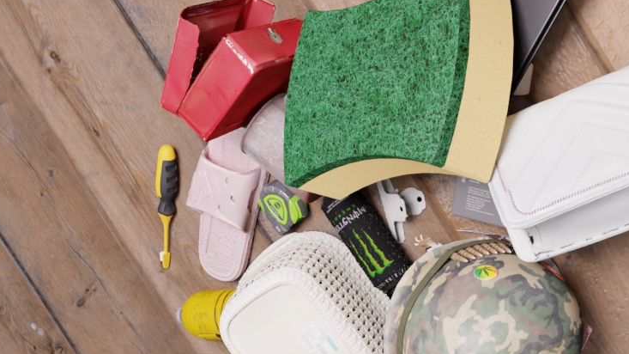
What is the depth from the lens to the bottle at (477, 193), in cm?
83.7
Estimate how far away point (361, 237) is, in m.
0.919
